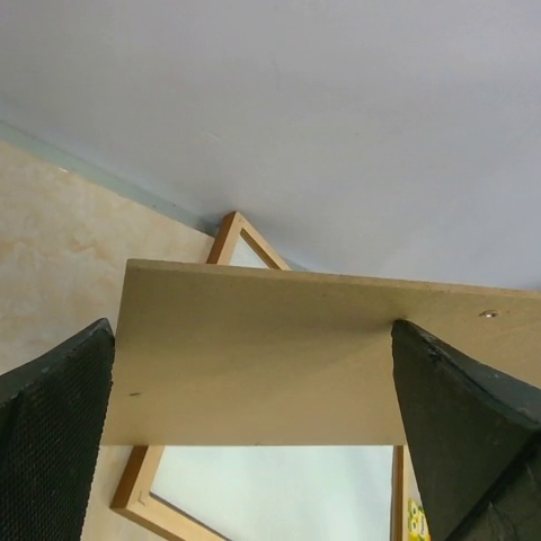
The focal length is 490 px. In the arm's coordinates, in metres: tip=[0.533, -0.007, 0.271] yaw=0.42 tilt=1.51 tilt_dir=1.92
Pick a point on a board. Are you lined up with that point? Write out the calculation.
Board: pixel (256, 361)
Going straight down, the gripper lands at: (257, 333)
Gap right in the picture ≈ 0.017 m
Gap up in the picture ≈ 0.002 m
Picture right, in the arm's axes = (cos(yaw), sin(yaw)) = (cos(0.42), sin(0.42)) = (0.913, 0.408)
Picture up, in the arm's axes = (-sin(yaw), cos(yaw)) = (-0.408, 0.913)
Move = gap right × picture right + gap up × picture up = 0.017 × (0.913, 0.408) + 0.002 × (-0.408, 0.913) = (0.015, 0.009) m
Goal = tip + move = (0.533, -0.007) + (0.015, 0.009) = (0.548, 0.002) m
Distance to move = √(0.015² + 0.009²) = 0.017 m
Lined up (within 0.02 m)? 0.017 < 0.02, so yes
